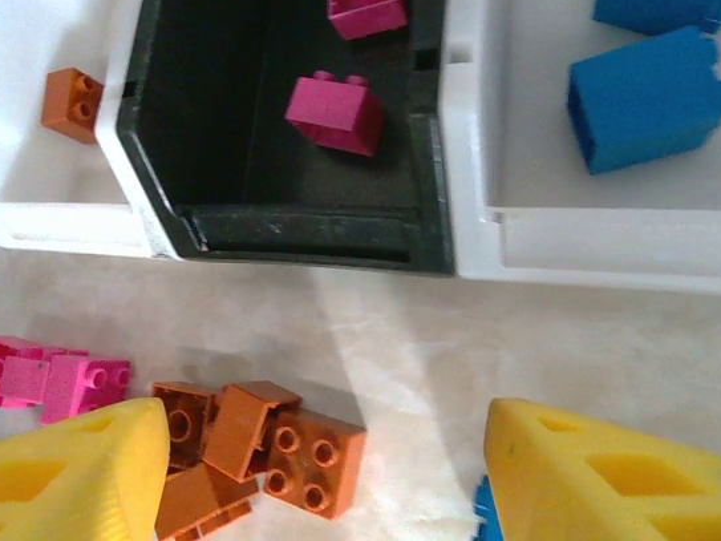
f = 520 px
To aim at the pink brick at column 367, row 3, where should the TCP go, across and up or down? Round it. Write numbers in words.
two centimetres right; six centimetres up

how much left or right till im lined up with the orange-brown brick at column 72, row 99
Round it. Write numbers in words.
fourteen centimetres left

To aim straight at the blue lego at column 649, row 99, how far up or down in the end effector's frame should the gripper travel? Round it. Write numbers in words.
four centimetres up

